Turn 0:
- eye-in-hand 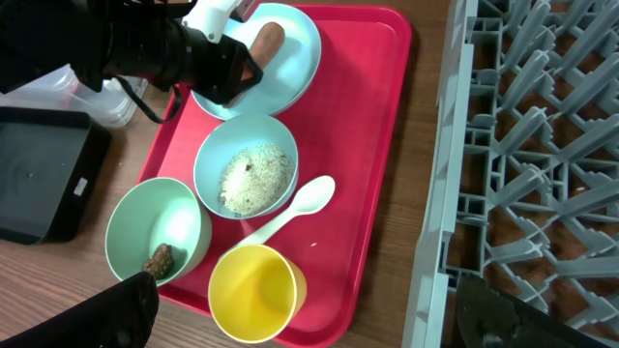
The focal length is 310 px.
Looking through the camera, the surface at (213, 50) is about 31.0 cm away.
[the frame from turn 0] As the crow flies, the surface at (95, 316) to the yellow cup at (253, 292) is 26.7 cm.
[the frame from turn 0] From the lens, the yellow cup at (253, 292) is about 31.9 cm away.
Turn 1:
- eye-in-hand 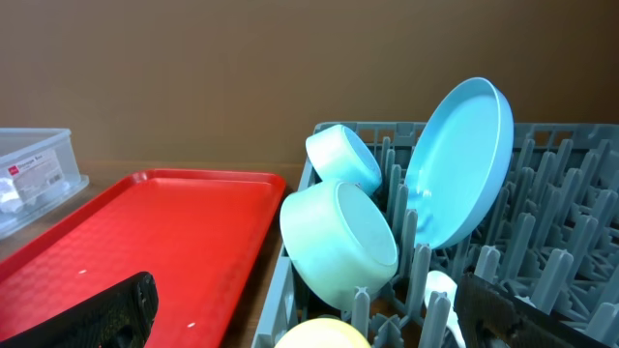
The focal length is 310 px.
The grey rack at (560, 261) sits 24.1 cm from the camera.
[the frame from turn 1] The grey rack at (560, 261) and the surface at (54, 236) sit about 57.0 cm from each other.
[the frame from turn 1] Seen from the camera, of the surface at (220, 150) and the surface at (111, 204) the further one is the surface at (220, 150).
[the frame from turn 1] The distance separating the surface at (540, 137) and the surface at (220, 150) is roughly 57.4 cm.
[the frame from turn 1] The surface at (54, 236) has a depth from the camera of 42.2 cm.
